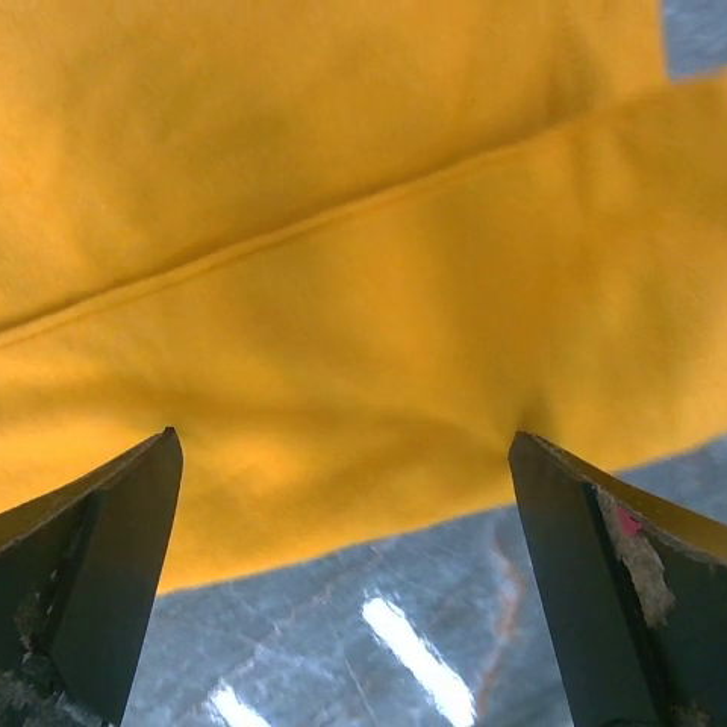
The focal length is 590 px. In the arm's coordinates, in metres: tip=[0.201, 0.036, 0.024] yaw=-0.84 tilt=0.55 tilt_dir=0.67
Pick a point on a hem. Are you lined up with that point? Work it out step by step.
Hem: at (326, 379)
Spot straight below the gripper: (344, 432)
Offset right in the picture: about -0.004 m
Offset up in the picture: about 0.015 m
Picture right, in the arm's axes = (cos(yaw), sin(yaw)) = (cos(-0.84), sin(-0.84)) = (0.667, -0.745)
Picture up, in the arm's axes = (-sin(yaw), cos(yaw)) = (0.745, 0.667)
Move = offset right * picture right + offset up * picture up = -0.004 * (0.667, -0.745) + 0.015 * (0.745, 0.667) = (0.009, 0.013) m
New position = tip + move = (0.201, 0.036) + (0.009, 0.013) = (0.210, 0.049) m
Length of the move = sqrt(0.009^2 + 0.013^2) = 0.016 m
Lined up (within 0.02 m)? 0.016 < 0.02, so yes
